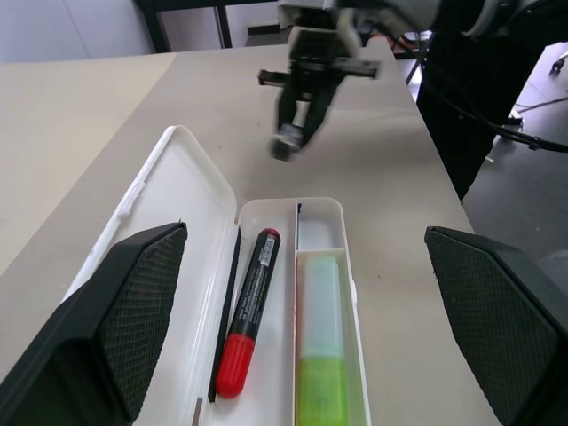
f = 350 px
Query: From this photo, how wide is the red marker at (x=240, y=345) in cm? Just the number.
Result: 1.8
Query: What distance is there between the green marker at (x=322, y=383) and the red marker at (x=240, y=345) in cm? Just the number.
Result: 5.6
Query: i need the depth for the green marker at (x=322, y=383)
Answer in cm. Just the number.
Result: 19.5
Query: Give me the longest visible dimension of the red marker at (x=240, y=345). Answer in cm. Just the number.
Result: 12.7
